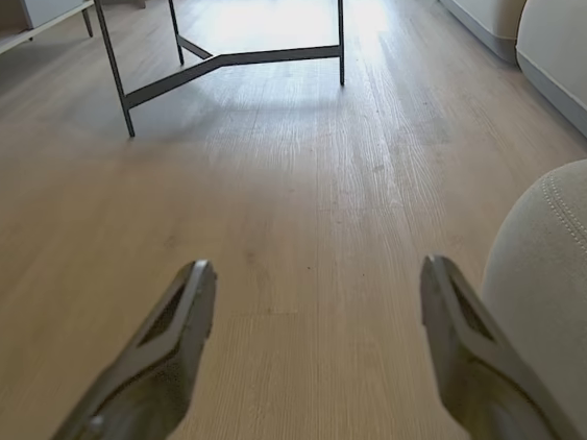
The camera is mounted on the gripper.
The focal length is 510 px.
What's the 3D distance the spot at (270, 405) to the spot at (268, 42)? Roughly is fine. -> About 177 centimetres
ok so the spot at (393, 88) and the spot at (328, 229), which one is further away from the camera in this shot -> The spot at (393, 88)
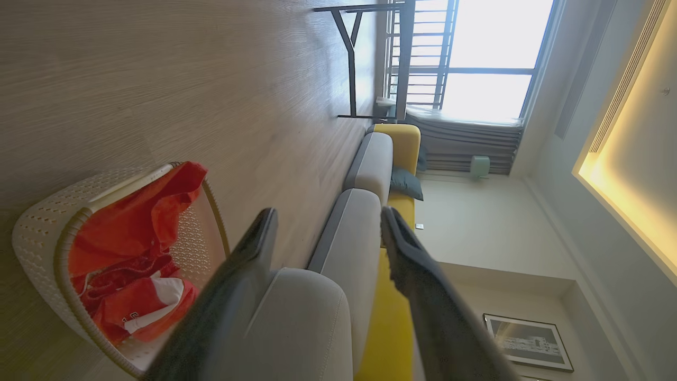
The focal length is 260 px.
What's the 3D distance the spot at (308, 25) to the spot at (129, 198)? Roughly is fine. -> About 113 centimetres
ok so the spot at (308, 25) and the spot at (578, 19), which one is further away from the camera in this shot -> The spot at (578, 19)
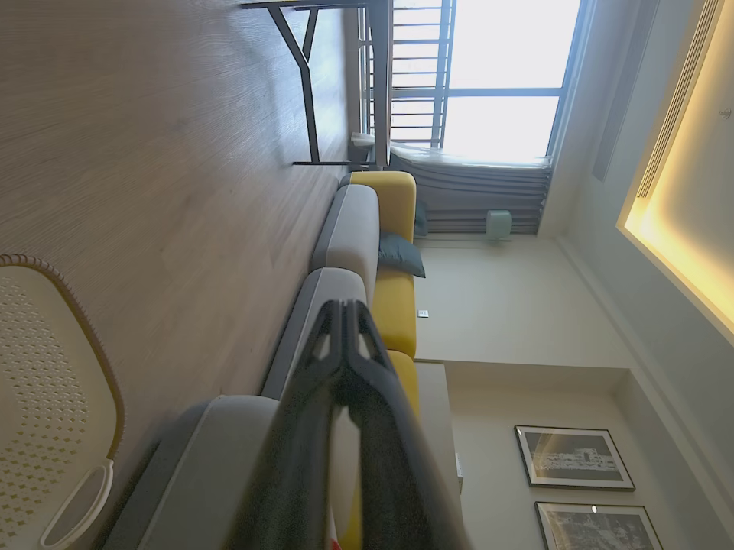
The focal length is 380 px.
What's the 3D distance the spot at (521, 238) to the spot at (674, 456)? Roughly is fine. -> About 227 centimetres
ok so the spot at (489, 181) and the spot at (674, 456), which one is further away from the camera in this shot -> The spot at (489, 181)
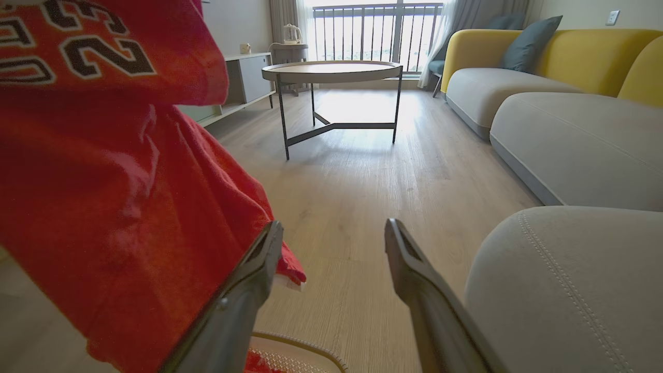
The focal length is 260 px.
What's the 3D distance the spot at (301, 165) to the spot at (506, 98)? Roughly is fine. -> About 112 centimetres
ok so the spot at (535, 238) and the spot at (398, 340), which one is further away from the camera in this shot -> The spot at (398, 340)
